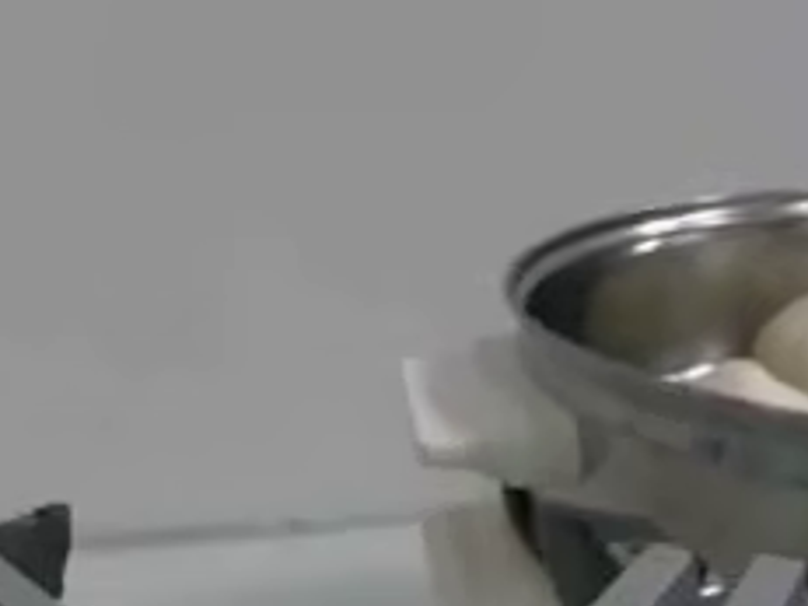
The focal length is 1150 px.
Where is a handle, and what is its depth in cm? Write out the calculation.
Pixel: (494, 432)
Opposite edges: (413, 433), (557, 404)
Size in pixels = √((557 − 413)² + (433 − 404)²) = 147 px
True size ≈ 4.2 cm
Depth = focal length × true size ÷ size in pixels = 1150 × 4.2 ÷ 147 = 32.9 cm
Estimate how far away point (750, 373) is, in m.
0.427
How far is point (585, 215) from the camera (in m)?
0.659
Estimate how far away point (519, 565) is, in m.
0.363
